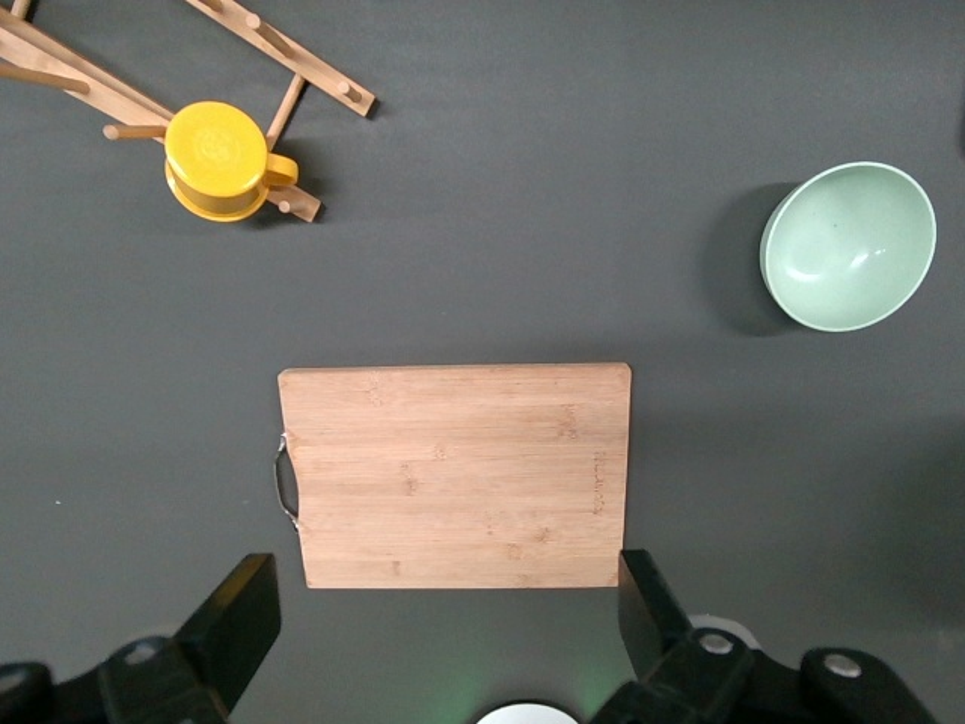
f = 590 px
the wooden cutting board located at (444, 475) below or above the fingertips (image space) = above
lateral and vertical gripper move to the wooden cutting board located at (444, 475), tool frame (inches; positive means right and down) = (-1.3, 3.1)
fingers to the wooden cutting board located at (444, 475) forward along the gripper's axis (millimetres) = 408
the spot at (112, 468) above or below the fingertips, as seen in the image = above
